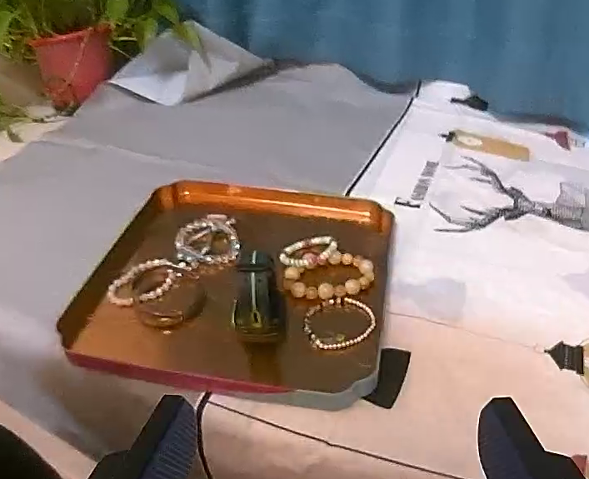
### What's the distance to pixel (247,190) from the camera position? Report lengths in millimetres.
Approx. 538 mm.

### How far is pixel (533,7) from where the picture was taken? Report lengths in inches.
Approx. 24.5 in.

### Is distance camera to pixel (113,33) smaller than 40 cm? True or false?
False.

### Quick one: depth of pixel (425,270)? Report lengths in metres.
Approx. 0.447 m.

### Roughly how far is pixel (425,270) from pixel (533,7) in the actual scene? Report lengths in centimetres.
Approx. 45.9 cm.

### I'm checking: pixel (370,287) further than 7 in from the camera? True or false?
True.

